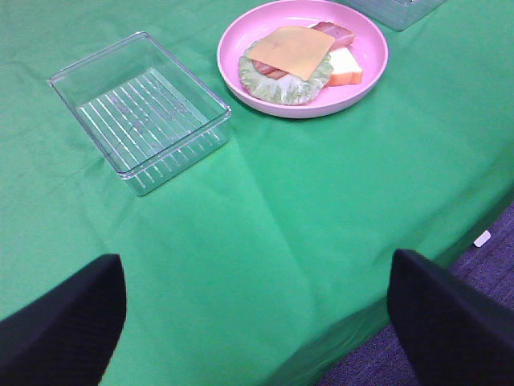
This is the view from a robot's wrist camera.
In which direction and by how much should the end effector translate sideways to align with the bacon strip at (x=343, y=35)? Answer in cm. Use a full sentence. I need to move sideways to line up with the bacon strip at (x=343, y=35), and the move is 11.7 centimeters right.
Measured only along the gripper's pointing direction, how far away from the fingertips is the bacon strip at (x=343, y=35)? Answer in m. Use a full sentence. To be level with the bacon strip at (x=343, y=35), the gripper must still advance 0.430 meters.
